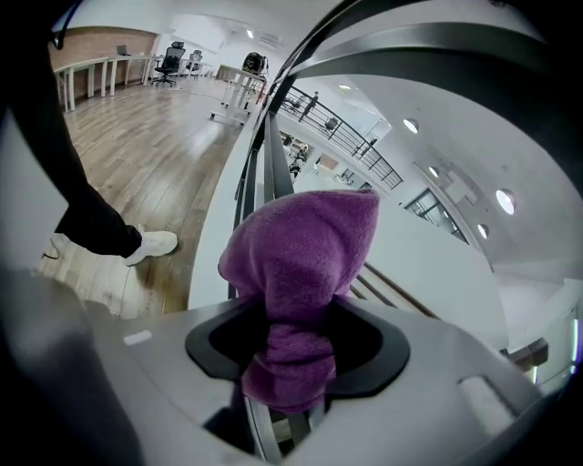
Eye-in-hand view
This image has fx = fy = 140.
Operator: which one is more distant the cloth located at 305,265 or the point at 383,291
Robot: It's the point at 383,291.
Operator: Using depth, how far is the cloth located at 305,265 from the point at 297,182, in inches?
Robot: Estimated: 143.7 in.
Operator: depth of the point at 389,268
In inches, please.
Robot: Its depth is about 48.0 in.
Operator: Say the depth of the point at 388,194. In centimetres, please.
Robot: Around 646.7 cm.
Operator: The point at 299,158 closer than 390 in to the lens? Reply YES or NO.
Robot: YES
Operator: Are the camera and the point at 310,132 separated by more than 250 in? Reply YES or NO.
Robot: NO
